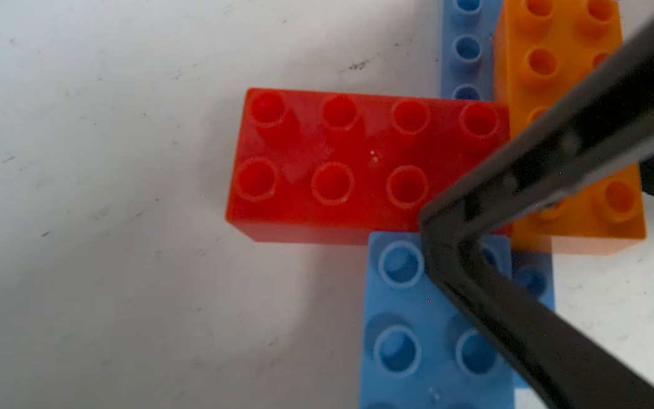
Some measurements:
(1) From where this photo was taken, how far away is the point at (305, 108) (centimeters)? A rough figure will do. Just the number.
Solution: 11
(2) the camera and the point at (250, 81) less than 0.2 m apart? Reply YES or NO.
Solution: YES
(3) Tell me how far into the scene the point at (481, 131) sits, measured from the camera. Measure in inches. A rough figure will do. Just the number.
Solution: 4
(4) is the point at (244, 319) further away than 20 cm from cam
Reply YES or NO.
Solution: NO
